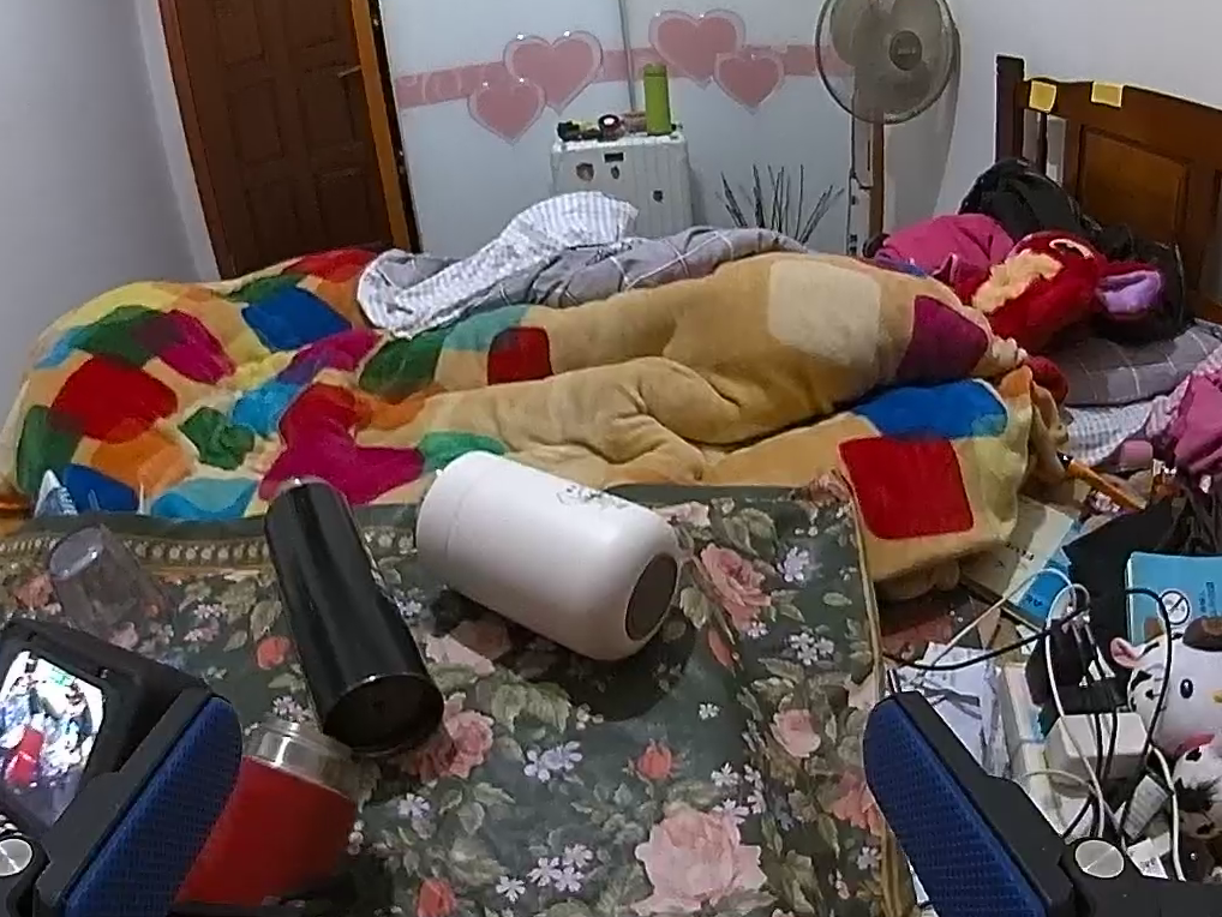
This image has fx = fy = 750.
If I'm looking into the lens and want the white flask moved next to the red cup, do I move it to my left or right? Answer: right
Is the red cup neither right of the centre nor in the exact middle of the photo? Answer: yes
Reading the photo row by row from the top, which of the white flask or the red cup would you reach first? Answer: the white flask
